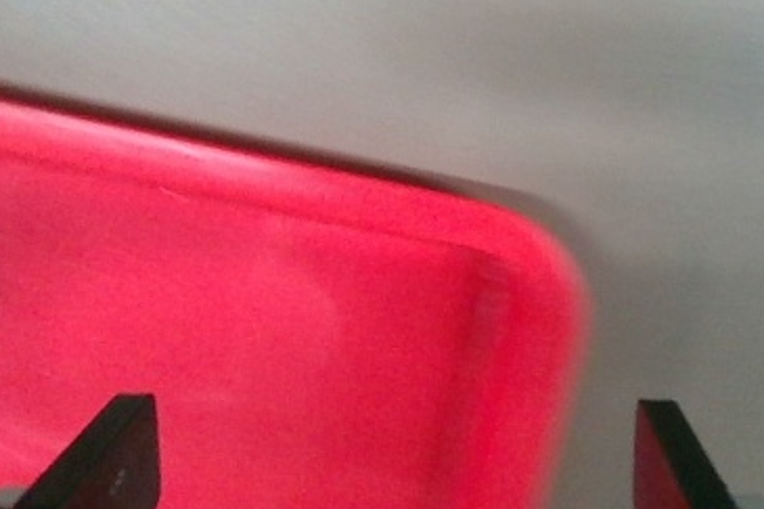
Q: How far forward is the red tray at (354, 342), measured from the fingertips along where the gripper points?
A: about 113 mm
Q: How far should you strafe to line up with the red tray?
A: left: 22 mm
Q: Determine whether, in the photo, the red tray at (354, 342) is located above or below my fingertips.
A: above
